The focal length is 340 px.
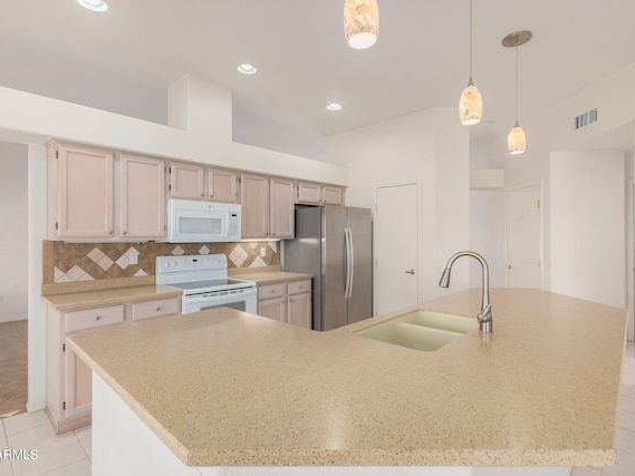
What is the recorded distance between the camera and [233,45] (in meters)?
2.68

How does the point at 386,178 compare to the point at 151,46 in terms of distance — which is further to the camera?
the point at 386,178

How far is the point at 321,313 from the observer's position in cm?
396

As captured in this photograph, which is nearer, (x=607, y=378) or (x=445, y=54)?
(x=607, y=378)

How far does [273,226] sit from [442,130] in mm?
2284

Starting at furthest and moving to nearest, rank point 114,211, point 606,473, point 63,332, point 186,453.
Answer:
point 114,211 → point 63,332 → point 606,473 → point 186,453

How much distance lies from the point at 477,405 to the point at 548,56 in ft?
10.7

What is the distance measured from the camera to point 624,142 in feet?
12.0

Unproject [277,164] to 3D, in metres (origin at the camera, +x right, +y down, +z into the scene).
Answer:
(-0.47, -0.86, 3.96)

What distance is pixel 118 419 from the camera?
1256 millimetres

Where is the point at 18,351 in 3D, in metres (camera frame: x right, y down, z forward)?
(-3.55, 1.35, 4.00)

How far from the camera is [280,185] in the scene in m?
4.06

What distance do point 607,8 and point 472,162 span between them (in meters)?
3.53

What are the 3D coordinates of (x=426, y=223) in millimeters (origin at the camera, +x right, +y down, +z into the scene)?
(1309, -173, 4033)

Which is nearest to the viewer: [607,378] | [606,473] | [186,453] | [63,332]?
[186,453]

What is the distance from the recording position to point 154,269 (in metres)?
3.37

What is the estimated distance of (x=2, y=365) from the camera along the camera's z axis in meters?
3.58

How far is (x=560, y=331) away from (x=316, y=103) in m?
3.23

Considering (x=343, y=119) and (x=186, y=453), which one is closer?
(x=186, y=453)

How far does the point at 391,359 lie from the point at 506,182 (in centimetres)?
477

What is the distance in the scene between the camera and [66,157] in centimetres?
258

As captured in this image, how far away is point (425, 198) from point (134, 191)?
308cm

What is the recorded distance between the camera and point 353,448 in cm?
66
